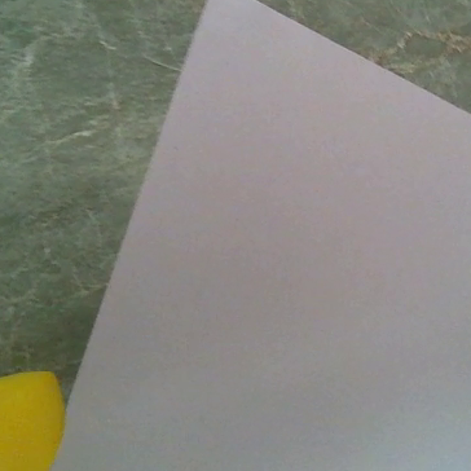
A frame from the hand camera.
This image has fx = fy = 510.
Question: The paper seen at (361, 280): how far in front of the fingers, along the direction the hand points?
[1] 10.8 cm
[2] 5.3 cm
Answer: 2

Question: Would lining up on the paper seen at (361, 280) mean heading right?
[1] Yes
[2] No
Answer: 1

